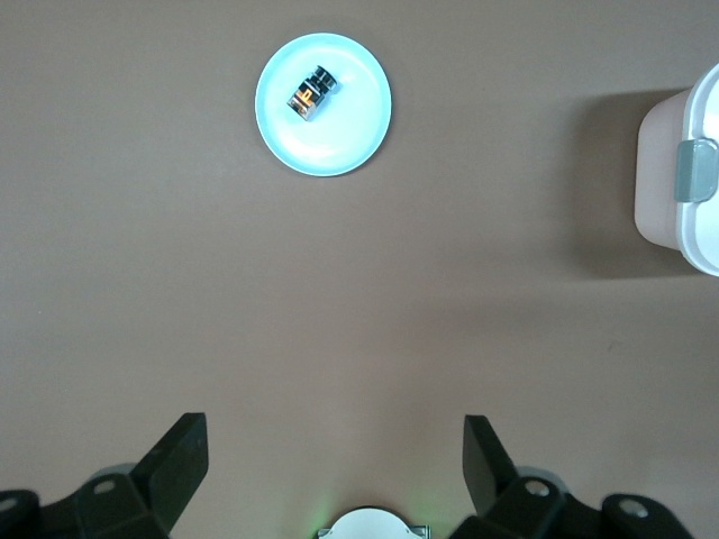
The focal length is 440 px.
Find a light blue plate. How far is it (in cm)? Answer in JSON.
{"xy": [340, 137], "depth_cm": 60.8}
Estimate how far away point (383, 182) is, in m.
0.623
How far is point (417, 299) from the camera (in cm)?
65.2
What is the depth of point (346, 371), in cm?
67.6
